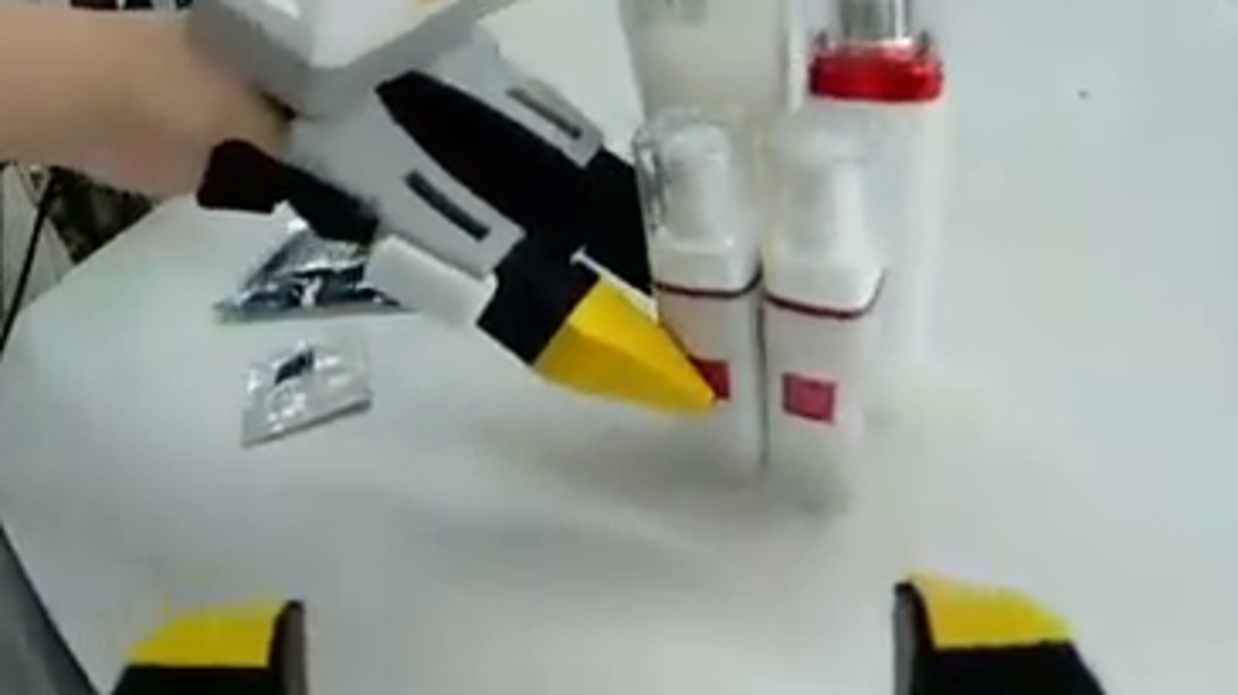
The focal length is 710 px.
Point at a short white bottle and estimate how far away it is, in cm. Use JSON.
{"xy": [819, 245], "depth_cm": 15.9}
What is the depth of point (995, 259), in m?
0.29
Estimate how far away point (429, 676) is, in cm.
18.3
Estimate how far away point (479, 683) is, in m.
0.18
